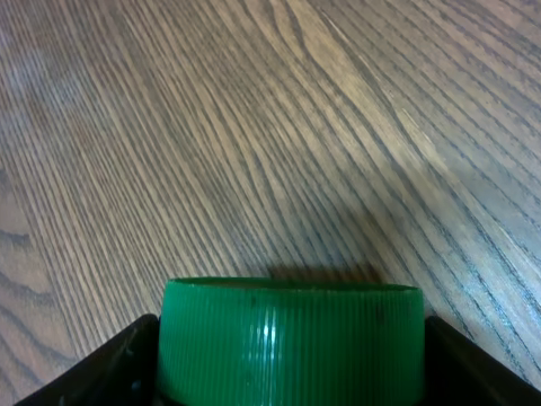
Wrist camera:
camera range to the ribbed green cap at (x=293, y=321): 6.3 cm
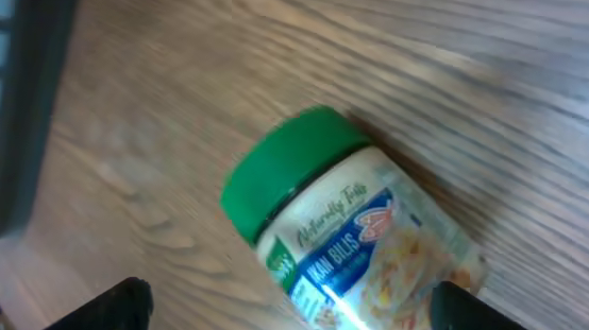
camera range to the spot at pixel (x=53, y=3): 27.0 cm
